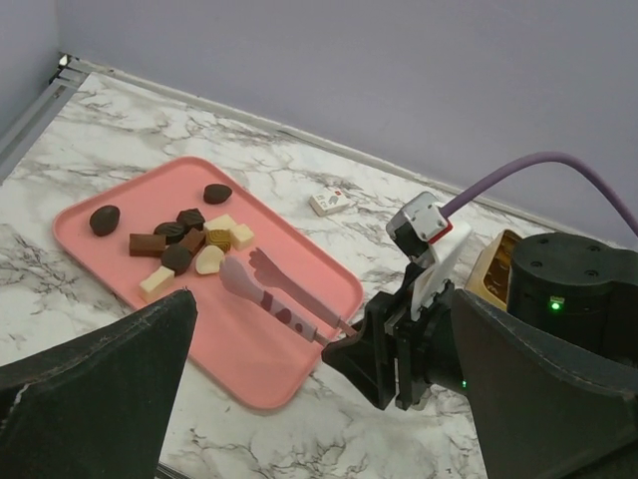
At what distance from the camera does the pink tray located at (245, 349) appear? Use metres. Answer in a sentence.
The pink tray located at (245, 349) is at a depth of 0.447 metres.

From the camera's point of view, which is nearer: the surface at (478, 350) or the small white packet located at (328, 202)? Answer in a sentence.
Comparing the surface at (478, 350) and the small white packet located at (328, 202), the smaller distance from the camera belongs to the surface at (478, 350).

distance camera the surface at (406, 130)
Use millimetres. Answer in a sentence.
The surface at (406, 130) lies at roughly 759 millimetres from the camera.

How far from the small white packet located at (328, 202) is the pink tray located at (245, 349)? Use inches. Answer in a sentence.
The 3D distance between the pink tray located at (245, 349) and the small white packet located at (328, 202) comes to 10.5 inches.

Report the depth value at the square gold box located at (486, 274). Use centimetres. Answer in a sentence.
The distance from the camera to the square gold box located at (486, 274) is 60.8 centimetres.

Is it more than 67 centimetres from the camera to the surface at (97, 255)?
Nope

